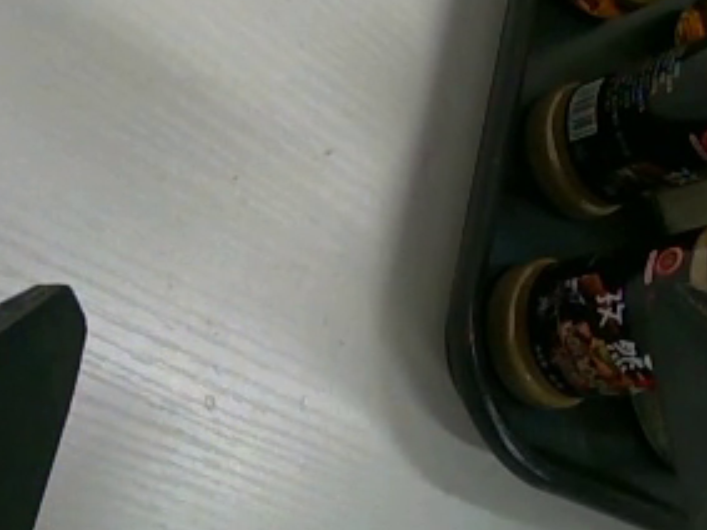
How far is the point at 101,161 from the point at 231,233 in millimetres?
33

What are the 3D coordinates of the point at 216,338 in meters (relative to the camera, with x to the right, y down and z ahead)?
(-0.030, 0.016, 0.215)

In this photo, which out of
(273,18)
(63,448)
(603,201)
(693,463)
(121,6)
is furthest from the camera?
(603,201)

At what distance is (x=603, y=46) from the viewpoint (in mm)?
318

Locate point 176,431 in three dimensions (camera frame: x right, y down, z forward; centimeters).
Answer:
(-3.6, 3.4, 20.5)

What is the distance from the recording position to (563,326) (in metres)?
0.243

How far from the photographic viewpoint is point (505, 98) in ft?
0.836

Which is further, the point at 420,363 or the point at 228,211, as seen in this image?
the point at 420,363

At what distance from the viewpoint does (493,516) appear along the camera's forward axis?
25.3 centimetres

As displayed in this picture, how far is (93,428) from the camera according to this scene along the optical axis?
19.5 cm

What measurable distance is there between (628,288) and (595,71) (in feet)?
0.367

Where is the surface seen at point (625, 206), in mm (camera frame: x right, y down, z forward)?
(87, -19, 306)

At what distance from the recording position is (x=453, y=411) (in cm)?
25.2

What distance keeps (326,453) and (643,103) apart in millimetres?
120

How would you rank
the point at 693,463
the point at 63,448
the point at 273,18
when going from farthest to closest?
the point at 273,18, the point at 63,448, the point at 693,463

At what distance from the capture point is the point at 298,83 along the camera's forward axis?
9.44 inches

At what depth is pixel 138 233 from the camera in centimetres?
20.8

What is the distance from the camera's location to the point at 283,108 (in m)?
0.236

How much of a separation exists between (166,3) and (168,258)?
0.195ft

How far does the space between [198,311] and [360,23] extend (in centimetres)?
9.2

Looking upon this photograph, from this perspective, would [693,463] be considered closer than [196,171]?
Yes

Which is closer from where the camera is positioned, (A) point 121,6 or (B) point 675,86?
(A) point 121,6

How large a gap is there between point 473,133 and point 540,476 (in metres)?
0.096
